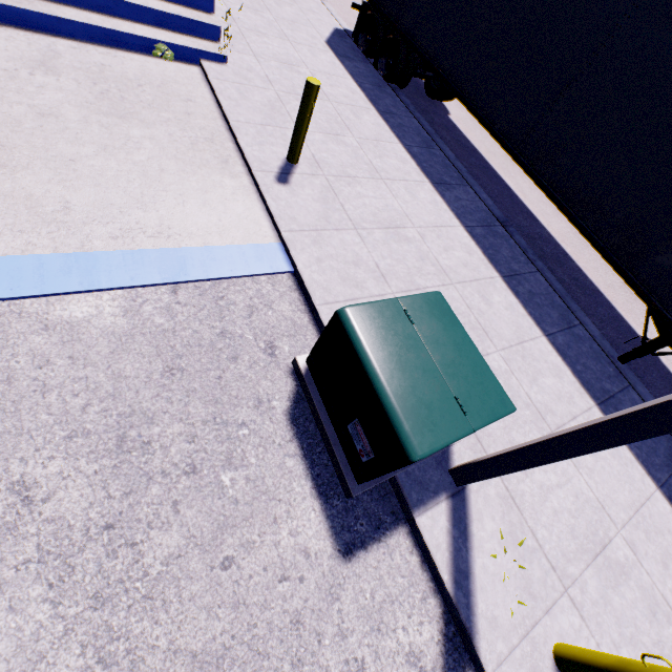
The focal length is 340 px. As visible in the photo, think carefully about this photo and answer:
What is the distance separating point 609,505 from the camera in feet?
13.6

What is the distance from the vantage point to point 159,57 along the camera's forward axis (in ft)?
19.4

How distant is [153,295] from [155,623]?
2815 millimetres

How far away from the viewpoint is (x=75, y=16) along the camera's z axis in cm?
523

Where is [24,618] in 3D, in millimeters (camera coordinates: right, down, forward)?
(-1971, 1791, 2127)

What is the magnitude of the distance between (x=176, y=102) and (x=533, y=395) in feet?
23.2

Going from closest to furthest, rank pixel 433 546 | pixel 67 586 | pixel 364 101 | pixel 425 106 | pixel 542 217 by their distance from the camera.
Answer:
pixel 67 586 → pixel 433 546 → pixel 364 101 → pixel 542 217 → pixel 425 106

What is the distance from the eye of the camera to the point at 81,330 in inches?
124

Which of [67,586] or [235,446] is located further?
[235,446]

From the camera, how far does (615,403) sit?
17.3ft

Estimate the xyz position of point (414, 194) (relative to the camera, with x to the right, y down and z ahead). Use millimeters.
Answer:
(1495, -2699, 6422)

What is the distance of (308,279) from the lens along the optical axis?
14.1 feet

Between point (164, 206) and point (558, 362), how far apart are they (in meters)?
6.11

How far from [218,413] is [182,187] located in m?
3.15

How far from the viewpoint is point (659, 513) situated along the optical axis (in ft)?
14.4

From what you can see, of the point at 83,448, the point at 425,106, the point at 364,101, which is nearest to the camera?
the point at 83,448

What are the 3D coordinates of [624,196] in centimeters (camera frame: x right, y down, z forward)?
(456, -220, 532)

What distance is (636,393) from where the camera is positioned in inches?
222

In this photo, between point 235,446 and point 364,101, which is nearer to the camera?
point 235,446

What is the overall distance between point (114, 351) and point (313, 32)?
1030cm

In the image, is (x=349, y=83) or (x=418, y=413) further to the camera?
(x=349, y=83)

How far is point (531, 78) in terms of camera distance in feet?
20.0

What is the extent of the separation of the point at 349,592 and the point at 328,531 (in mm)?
480
